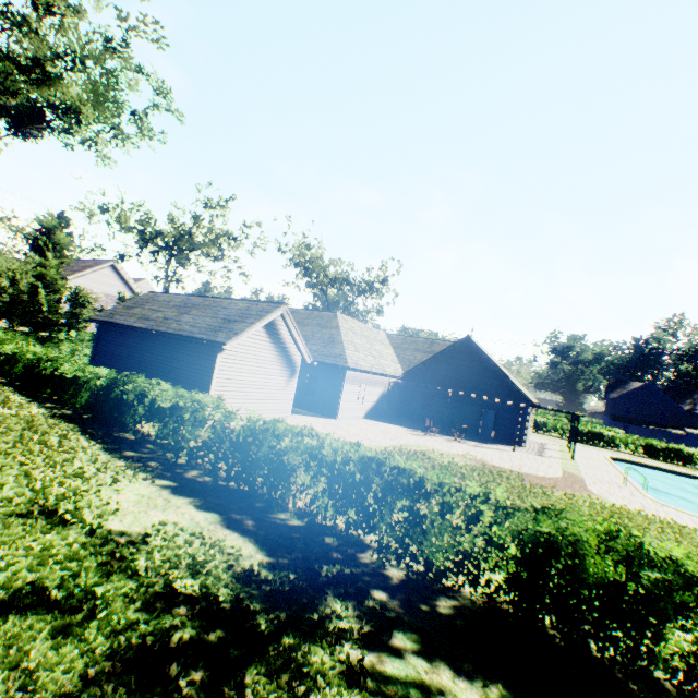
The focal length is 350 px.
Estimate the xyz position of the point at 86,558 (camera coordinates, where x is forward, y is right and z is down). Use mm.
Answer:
(4266, -3206, 2566)

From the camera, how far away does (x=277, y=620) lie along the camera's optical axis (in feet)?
14.1

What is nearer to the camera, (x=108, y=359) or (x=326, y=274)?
(x=108, y=359)

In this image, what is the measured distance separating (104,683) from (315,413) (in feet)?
66.7

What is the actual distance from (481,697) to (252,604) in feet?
9.32

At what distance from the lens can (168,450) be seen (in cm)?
934

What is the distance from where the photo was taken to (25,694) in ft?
8.69

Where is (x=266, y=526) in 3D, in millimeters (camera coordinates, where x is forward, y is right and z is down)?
(6824, -1610, 3465)

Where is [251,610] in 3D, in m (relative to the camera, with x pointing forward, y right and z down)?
(4.34, -1.21, 3.25)

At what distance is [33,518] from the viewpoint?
495 cm

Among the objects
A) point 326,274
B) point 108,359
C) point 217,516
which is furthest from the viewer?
point 326,274

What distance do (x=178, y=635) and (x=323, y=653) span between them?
5.23ft

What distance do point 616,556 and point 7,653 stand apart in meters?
6.57

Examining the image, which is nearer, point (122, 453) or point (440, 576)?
point (440, 576)

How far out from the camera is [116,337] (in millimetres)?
18109

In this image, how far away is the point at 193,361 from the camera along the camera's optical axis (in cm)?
1468

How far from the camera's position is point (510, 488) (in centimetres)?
1323

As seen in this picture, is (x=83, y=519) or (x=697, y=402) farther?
(x=697, y=402)

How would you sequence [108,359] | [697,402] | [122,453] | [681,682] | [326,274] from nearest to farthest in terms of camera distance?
[681,682] < [122,453] < [108,359] < [326,274] < [697,402]

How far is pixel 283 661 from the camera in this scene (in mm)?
3725

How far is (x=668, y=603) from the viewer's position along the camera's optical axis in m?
4.25

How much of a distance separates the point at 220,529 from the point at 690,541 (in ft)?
46.0

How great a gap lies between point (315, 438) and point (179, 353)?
702 cm
